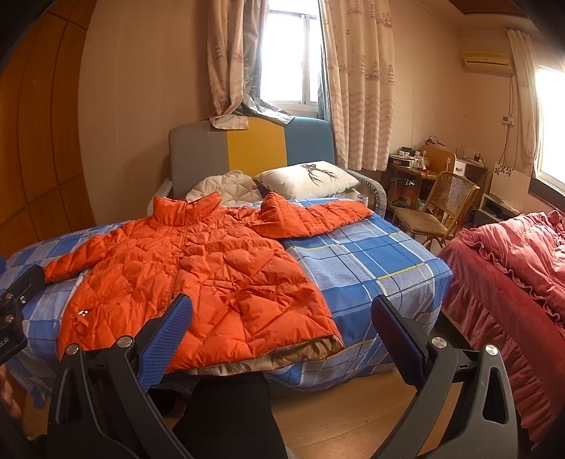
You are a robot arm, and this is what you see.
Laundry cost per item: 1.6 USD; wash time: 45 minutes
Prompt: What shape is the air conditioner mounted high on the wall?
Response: A long rectangular box

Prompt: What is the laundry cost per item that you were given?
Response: 1.6 USD

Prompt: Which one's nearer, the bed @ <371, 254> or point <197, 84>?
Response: bed @ <371, 254>

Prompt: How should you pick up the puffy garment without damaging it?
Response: Grip the fabric gently and avoid snagging it

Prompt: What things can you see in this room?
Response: Beds, an orange jacket, pillows, curtains, windows, a chair, a desk, an air conditioner

